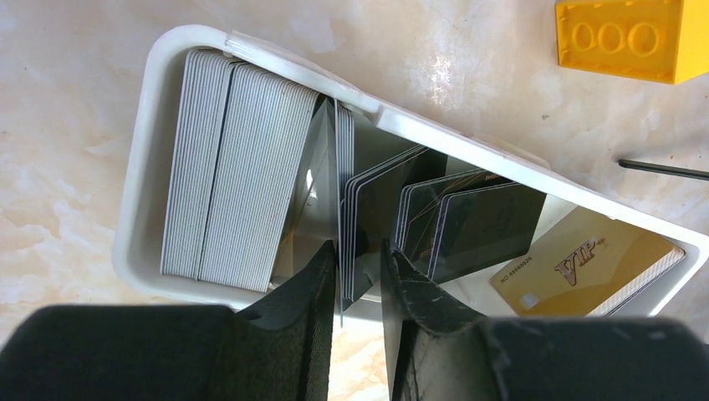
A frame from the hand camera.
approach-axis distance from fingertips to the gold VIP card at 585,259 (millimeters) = 29
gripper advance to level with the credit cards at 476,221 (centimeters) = 3
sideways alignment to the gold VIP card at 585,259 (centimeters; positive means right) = 13
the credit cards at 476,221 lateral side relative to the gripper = right
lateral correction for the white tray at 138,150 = left
